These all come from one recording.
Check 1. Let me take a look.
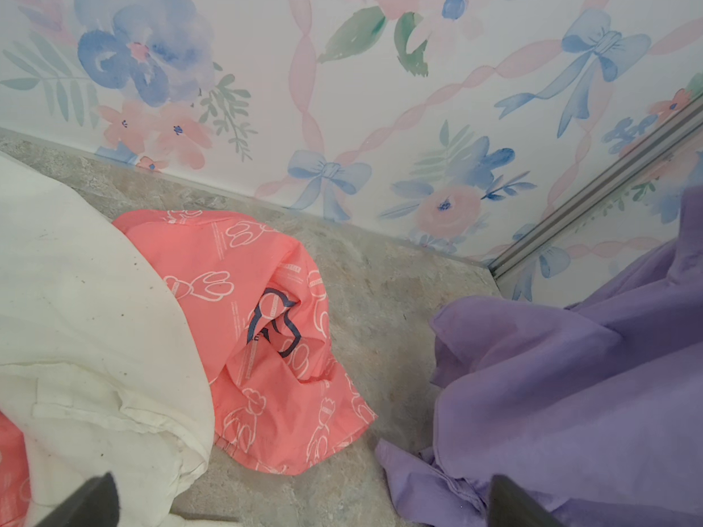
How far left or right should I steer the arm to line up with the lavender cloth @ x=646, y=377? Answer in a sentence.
Lining my fingers up with the lavender cloth @ x=646, y=377 takes a sideways move of 25.5 centimetres to the right.
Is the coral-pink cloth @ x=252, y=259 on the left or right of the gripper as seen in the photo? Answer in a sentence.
From the hand's current position, the coral-pink cloth @ x=252, y=259 is to the left.
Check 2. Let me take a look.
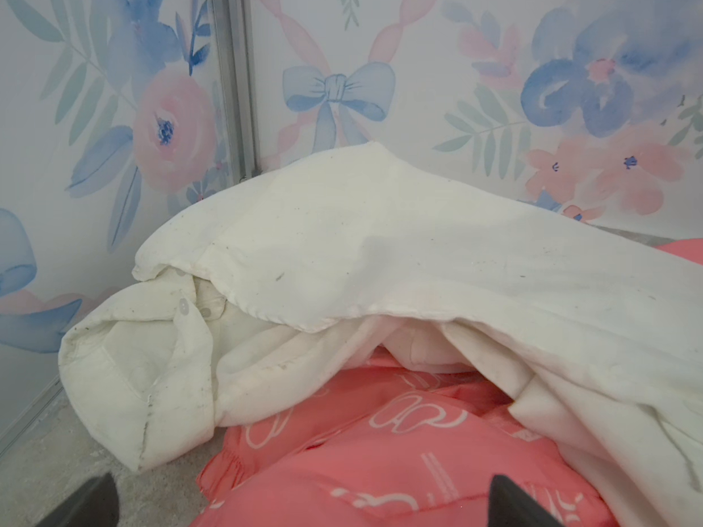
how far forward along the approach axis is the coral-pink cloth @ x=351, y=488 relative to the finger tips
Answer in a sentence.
The forward distance from the fingertips along the gripper's pointing direction to the coral-pink cloth @ x=351, y=488 is 1.9 centimetres.
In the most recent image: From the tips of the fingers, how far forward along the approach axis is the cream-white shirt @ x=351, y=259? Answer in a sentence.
The forward offset of the cream-white shirt @ x=351, y=259 from the gripper's fingertips along the tool axis is 19.8 centimetres.
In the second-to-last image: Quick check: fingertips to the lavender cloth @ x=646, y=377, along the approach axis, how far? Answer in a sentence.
Ignoring sideways offset, the lavender cloth @ x=646, y=377 is ahead of the fingertips along the approach axis by 15.2 centimetres.
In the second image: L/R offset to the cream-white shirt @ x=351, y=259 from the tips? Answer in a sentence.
Measured sideways from the fingers, the position of the cream-white shirt @ x=351, y=259 is 4.2 centimetres to the right.
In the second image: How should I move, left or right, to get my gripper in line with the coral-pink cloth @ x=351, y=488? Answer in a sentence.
The coral-pink cloth @ x=351, y=488 lies to the gripper's right.
